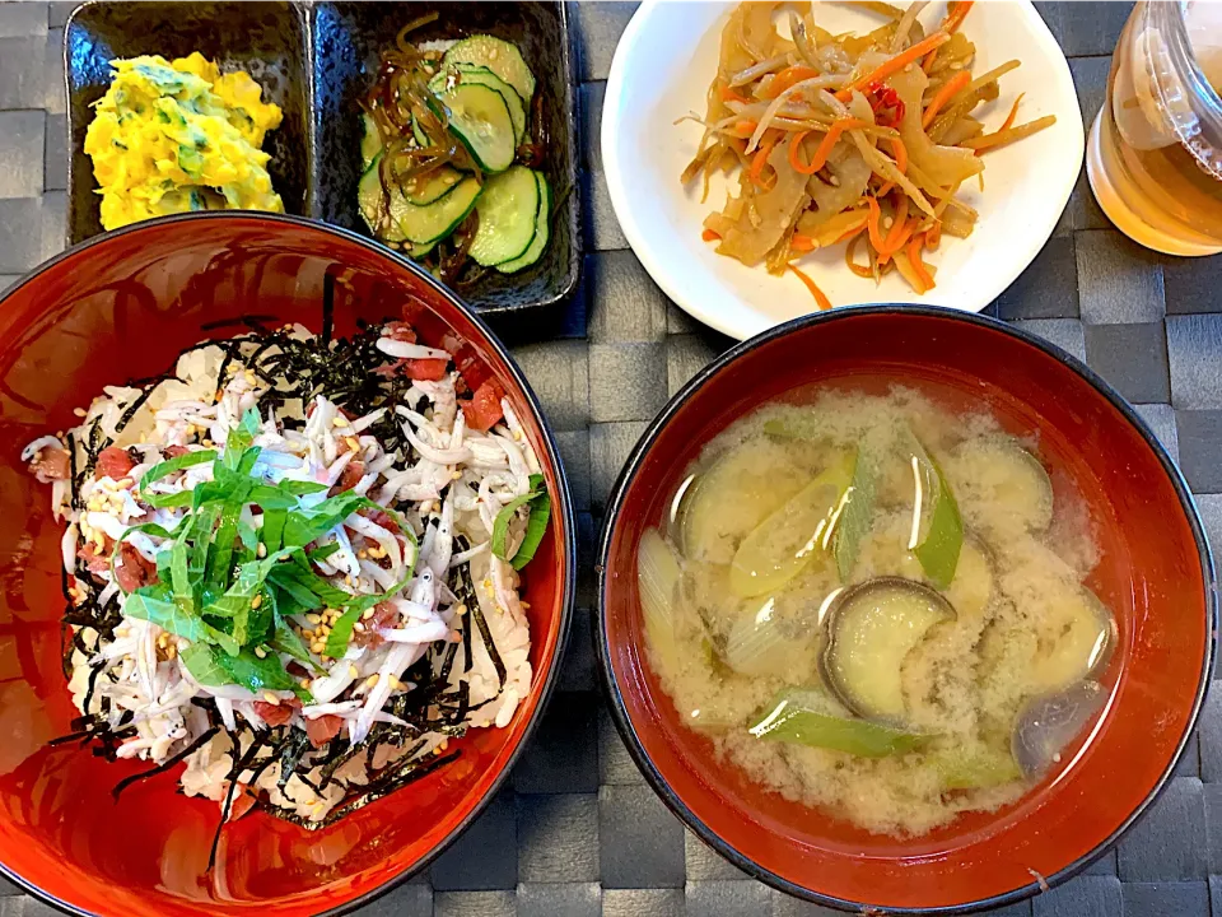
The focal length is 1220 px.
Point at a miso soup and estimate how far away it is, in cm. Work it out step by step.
Location: (878, 606)
Edges: (672, 511), (1096, 710)
Size in the image = sqrt((1096 - 672)^2 + (710 - 511)^2) = 468 px
Real size: about 9.2 cm
Depth = focal length * real size / size in the image = 1220 * 9.2 / 468 = 24.0 cm
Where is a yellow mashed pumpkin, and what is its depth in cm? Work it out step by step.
Location: (180, 142)
Edges: (85, 142), (279, 124)
Size in the image = sqrt((279 - 85)^2 + (142 - 124)^2) = 195 px
Real size: about 4.3 cm
Depth = focal length * real size / size in the image = 1220 * 4.3 / 195 = 26.9 cm
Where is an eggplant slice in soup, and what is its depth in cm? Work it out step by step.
Location: (878, 642)
Edges: (849, 707), (905, 580)
Size in the image = sqrt((905 - 849)^2 + (707 - 580)^2) = 139 px
Real size: about 2.7 cm
Depth = focal length * real size / size in the image = 1220 * 2.7 / 139 = 23.7 cm
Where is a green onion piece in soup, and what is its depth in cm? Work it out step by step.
Location: (829, 726)
Edges: (764, 712), (920, 746)
Size in the image = sqrt((920 - 764)^2 + (746 - 712)^2) = 160 px
Real size: about 3.1 cm
Depth = focal length * real size / size in the image = 1220 * 3.1 / 160 = 23.6 cm
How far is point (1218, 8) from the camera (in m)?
0.253
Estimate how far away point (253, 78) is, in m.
0.285
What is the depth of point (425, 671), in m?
0.242
